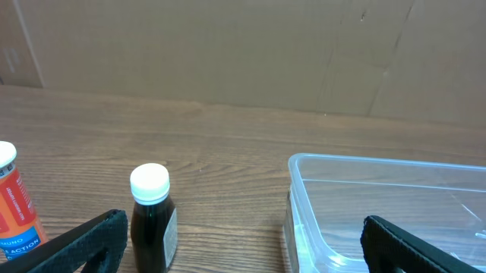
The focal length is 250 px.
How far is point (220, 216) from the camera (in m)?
0.309
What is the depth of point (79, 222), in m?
0.278
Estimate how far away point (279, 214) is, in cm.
32.3
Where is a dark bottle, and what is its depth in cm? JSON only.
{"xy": [154, 217], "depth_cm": 19.9}
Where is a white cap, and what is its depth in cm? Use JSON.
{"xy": [149, 177], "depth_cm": 20.1}
